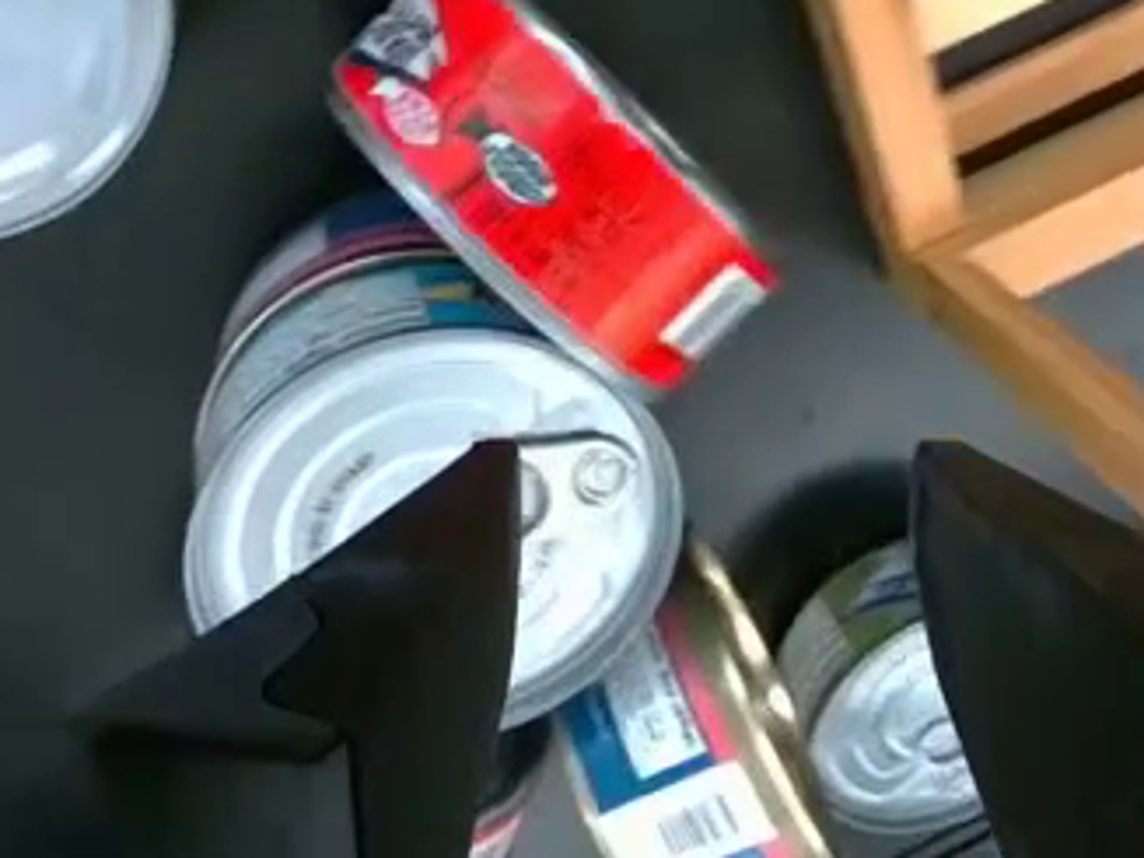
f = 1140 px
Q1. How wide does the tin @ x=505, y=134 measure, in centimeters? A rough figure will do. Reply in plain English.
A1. The tin @ x=505, y=134 has a width of 3 cm.

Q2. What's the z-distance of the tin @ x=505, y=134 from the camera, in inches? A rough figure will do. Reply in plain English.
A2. The tin @ x=505, y=134 is at a depth of 6 in.

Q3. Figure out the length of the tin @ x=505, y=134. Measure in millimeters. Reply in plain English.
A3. Measured end to end, the tin @ x=505, y=134 is approximately 74 mm.

